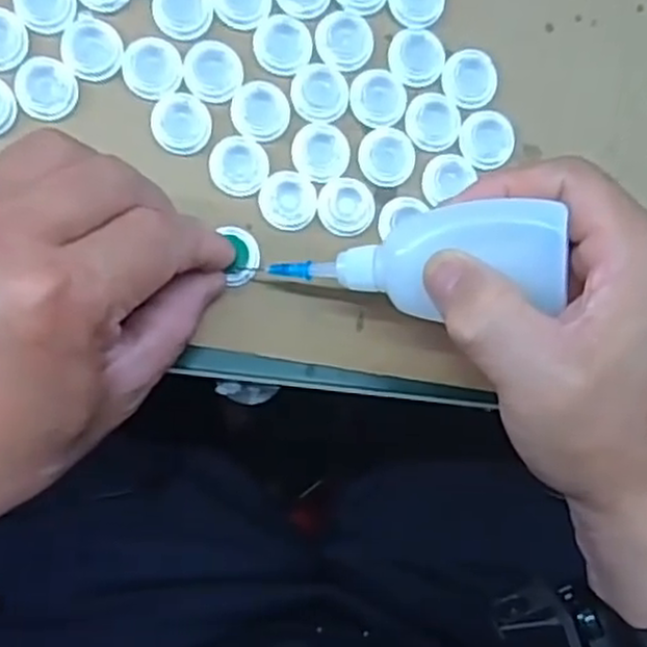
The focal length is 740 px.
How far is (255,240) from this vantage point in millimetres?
312

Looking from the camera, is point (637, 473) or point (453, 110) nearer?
point (637, 473)

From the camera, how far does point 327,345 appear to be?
1.011 ft

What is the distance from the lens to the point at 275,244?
314 mm

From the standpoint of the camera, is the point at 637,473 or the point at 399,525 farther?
the point at 399,525

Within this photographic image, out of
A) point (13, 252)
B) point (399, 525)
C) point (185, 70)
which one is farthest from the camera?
point (399, 525)

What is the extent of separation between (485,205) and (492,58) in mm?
99

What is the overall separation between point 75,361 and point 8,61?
139 millimetres

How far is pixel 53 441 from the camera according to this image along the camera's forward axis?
244 mm

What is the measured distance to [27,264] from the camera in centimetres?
22.6

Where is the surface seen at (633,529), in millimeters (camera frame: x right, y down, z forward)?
(108, 72, 242)

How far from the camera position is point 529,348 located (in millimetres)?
226

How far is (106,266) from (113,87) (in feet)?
0.352

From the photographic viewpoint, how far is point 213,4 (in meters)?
0.321

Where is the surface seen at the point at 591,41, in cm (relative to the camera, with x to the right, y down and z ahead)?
(11.4, -11.4, 33.1)

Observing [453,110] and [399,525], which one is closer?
[453,110]

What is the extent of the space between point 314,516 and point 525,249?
0.886 feet

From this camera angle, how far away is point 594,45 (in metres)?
0.331

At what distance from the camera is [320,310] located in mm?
312

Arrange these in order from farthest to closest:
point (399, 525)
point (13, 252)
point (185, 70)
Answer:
point (399, 525) → point (185, 70) → point (13, 252)

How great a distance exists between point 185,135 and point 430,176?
9.9cm

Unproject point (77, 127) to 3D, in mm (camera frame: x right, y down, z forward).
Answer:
(-93, -71, 310)

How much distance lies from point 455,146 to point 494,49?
1.72 inches
